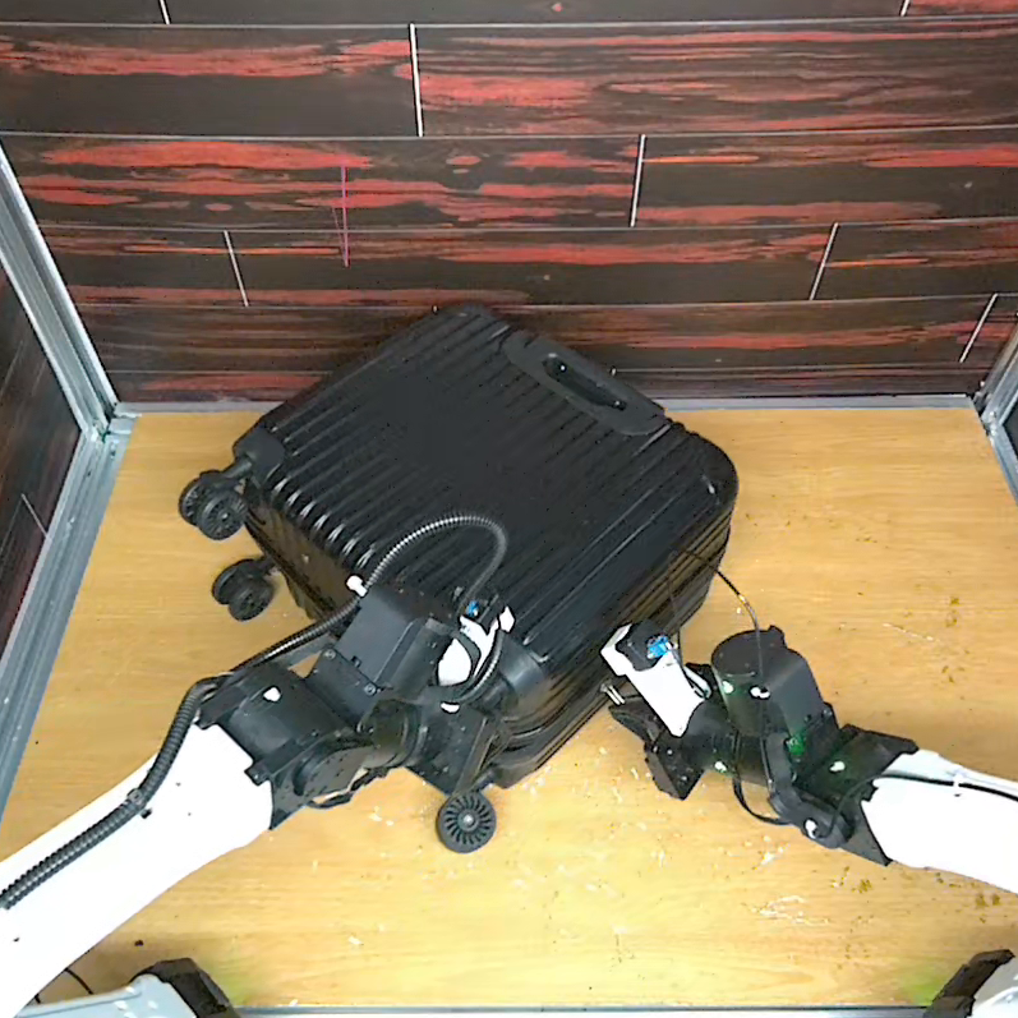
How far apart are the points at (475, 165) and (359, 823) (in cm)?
66.7
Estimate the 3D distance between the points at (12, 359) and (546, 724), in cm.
74.9
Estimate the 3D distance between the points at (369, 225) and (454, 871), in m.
0.676
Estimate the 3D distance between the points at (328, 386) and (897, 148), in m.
0.639
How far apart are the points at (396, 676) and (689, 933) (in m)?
0.425
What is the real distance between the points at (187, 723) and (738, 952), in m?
0.553
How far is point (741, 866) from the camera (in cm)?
85.9
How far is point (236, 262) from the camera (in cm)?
107.5
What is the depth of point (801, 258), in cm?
107.4
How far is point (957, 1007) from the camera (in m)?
0.652
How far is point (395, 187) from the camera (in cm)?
99.3
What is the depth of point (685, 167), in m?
0.963
